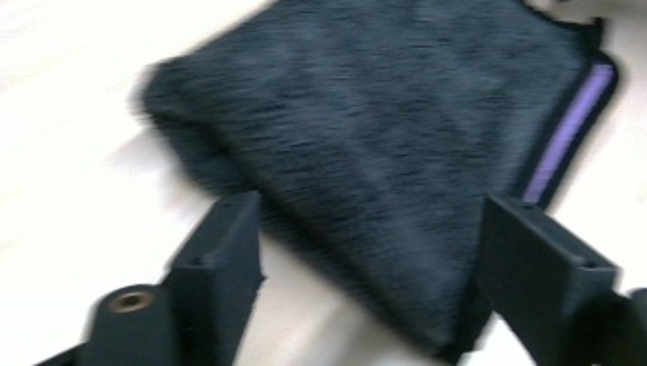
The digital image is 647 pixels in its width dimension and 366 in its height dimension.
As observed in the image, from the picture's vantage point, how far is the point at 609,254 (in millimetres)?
174

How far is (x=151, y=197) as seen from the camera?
0.161 meters

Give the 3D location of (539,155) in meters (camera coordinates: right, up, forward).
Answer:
(0.100, 0.013, 0.188)

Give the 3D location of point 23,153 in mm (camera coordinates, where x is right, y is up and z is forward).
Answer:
(-117, 11, 164)

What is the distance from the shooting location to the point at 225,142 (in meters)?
0.155

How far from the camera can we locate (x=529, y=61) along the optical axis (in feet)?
0.712

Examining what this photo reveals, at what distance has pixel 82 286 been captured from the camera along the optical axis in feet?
0.460

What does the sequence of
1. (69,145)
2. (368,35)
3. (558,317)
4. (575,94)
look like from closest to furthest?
1. (558,317)
2. (69,145)
3. (368,35)
4. (575,94)

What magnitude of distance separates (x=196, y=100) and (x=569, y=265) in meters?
0.128

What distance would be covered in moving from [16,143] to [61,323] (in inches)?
3.09

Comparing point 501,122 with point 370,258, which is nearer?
point 370,258

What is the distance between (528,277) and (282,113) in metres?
0.102

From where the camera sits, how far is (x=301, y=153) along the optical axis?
0.149m

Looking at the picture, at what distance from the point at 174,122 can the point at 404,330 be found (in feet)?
0.378

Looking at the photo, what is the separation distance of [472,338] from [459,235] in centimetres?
3.7

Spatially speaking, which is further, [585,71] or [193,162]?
[585,71]

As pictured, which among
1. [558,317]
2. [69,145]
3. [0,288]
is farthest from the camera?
[69,145]

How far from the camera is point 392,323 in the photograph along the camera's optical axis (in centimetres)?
14.4

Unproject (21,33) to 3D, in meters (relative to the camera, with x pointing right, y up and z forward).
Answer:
(-0.142, 0.070, 0.199)

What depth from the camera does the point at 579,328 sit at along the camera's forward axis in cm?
7.1

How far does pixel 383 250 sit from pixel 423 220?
2.2 centimetres

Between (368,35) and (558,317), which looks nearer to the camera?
(558,317)

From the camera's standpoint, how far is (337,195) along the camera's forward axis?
0.147 metres
